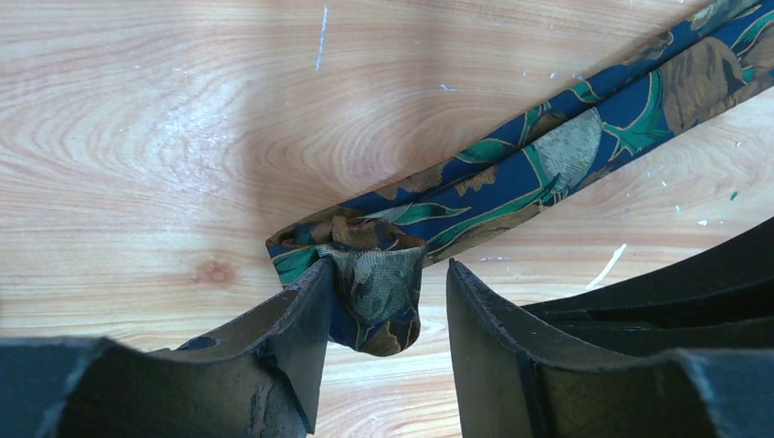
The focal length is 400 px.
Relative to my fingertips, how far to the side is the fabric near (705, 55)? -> Right: 15.5 centimeters.
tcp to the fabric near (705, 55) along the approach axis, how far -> ~10.6 centimeters.
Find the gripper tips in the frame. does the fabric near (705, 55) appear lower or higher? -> Higher.
